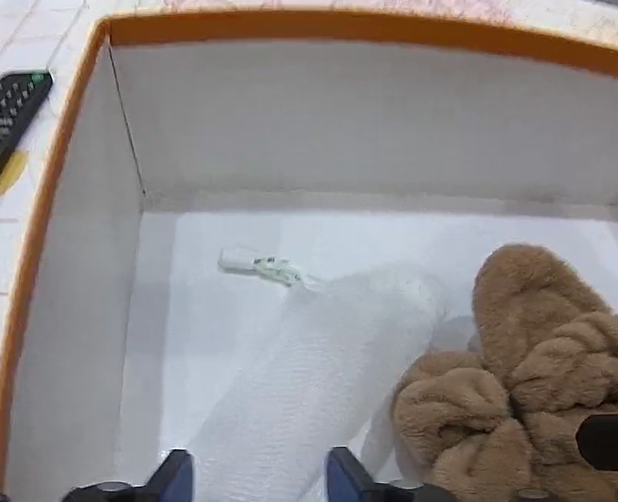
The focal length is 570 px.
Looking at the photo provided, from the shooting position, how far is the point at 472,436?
0.185 meters

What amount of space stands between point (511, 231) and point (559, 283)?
8.4 cm

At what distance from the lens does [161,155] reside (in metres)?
0.267

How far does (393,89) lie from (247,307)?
11.7cm

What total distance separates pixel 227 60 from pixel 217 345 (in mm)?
121

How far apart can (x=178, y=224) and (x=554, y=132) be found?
193 millimetres

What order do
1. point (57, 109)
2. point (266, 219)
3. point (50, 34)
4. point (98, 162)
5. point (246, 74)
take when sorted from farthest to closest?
point (50, 34)
point (57, 109)
point (266, 219)
point (246, 74)
point (98, 162)

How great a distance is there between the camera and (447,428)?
189mm

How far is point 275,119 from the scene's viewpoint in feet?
0.849

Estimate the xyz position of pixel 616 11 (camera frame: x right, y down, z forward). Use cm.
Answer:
(30.8, -24.9, 48.1)

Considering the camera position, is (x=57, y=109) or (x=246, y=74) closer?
(x=246, y=74)

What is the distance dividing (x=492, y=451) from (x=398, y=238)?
0.127m

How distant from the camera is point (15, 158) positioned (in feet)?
0.988

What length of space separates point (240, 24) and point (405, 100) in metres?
0.082

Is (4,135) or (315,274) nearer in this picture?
(315,274)

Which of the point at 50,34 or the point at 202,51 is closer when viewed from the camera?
the point at 202,51

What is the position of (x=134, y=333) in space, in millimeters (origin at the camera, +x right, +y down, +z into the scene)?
(-75, 35, 236)

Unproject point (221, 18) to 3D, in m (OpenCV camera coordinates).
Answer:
(-0.034, -0.096, 0.219)

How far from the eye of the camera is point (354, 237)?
0.276 metres

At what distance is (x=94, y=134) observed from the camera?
204 mm

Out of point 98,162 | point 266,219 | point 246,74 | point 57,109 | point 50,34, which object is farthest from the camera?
point 50,34

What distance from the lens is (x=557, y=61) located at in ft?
0.775

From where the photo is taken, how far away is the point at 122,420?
0.680 ft
